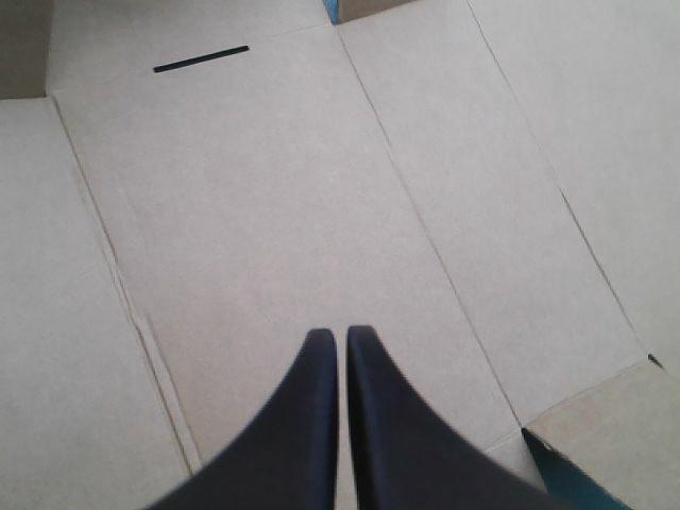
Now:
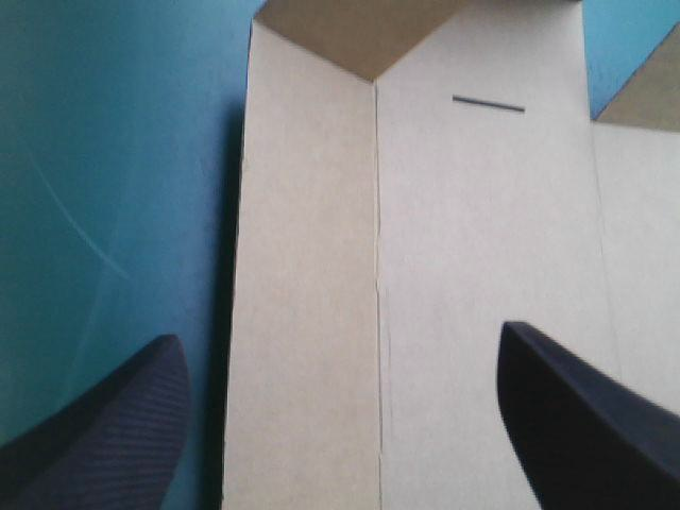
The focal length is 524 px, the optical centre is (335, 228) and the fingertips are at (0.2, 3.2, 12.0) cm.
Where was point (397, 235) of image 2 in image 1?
[140, 253]
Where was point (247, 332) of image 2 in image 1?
out of view
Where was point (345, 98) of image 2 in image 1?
[8, 129]
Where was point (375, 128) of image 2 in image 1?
[69, 144]
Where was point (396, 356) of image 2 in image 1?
[184, 384]
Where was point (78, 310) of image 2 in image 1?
out of view
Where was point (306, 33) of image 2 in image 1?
out of view
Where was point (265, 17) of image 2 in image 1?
out of view
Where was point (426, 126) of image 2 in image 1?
[133, 116]
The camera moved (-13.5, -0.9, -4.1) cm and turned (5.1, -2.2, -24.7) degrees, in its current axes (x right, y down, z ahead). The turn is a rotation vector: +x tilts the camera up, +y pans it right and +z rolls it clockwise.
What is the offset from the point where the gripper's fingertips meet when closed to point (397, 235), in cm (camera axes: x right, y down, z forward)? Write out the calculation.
Same point in image 1: (140, 253)
Lens distortion: small
With the camera's turn undone = (140, 253) rotated by (-5.1, 2.2, 24.7) degrees = (159, 219)
Shift in x = 159 - 397 = -238 px
Pixels from centre = 159 - 335 = -176 px
Depth = (focal length × move right - pixels from centre × move ahead) / shift = (524 × (-13.5) - (-176) × (-4.1)) / (-238) = (-7074 - 721.6) / (-238) = -7795.6 / (-238) = 32.8 cm
Right of the camera = (x - centre x) × depth / focal length = (397 - 335) × 32.8 / 524 = 3.9 cm
Down from the camera = (y - centre y) × depth / focal length = (235 - 228) × 32.8 / 524 = 0.4 cm
Offset = (right, down, depth) - fingertips = (3.9, 0.4, 32.8) - (0.2, 3.2, 12.0) = (3.7, -2.8, 20.8) cm
Between the fingers? no
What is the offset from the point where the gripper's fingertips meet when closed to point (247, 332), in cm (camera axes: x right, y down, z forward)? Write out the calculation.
Same point in image 1: out of view, so can't triangulate
Depth by eye ≈ 27.2 cm
Right of the camera = (x - centre x) × depth / focal length = (247 - 335) × 27.2 / 524 = -4.6 cm
Down from the camera = (y - centre y) × depth / focal length = (332 - 228) × 27.2 / 524 = 5.4 cm
Offset = (right, down, depth) - fingertips = (-4.6, 5.4, 27.2) - (0.2, 3.2, 12.0) = (-4.8, 2.2, 15.2) cm
Between the fingers? no
